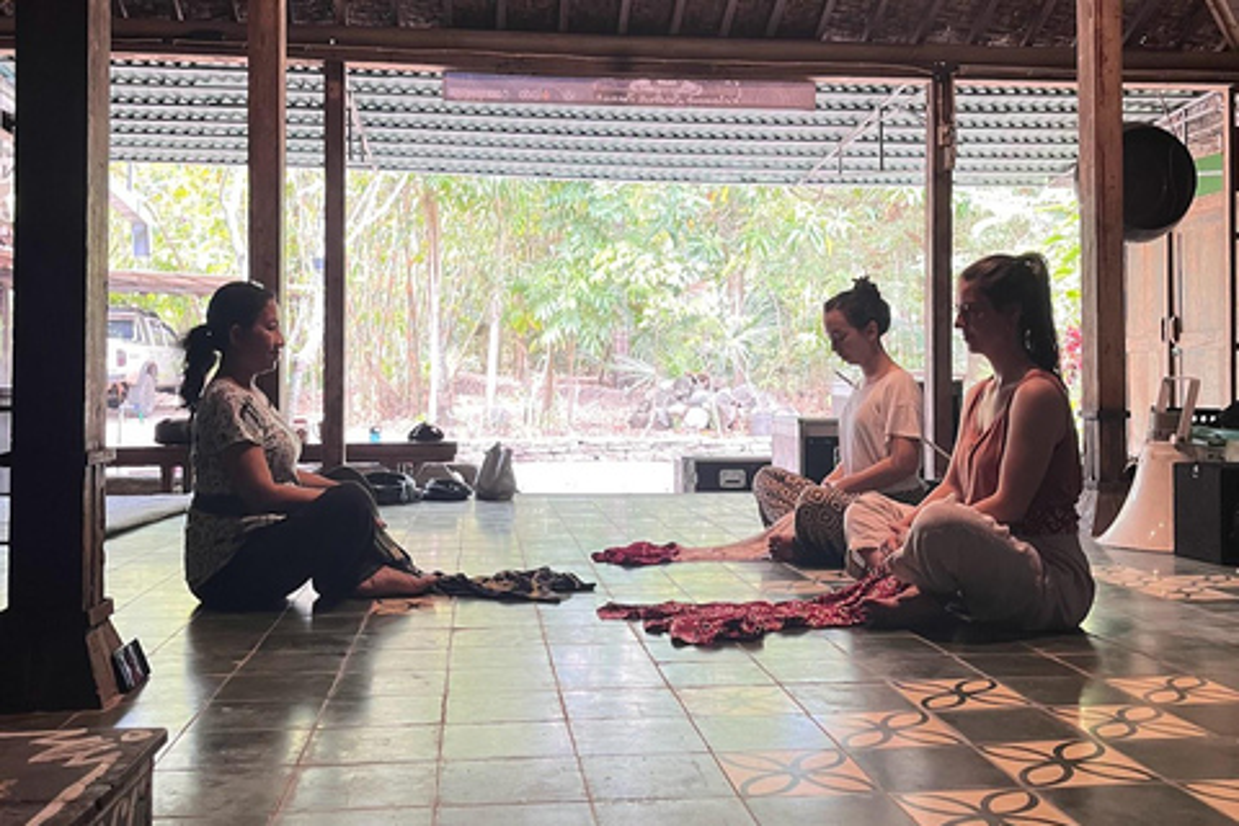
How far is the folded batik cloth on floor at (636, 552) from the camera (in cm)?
517.2
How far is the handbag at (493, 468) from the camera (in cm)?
788.7
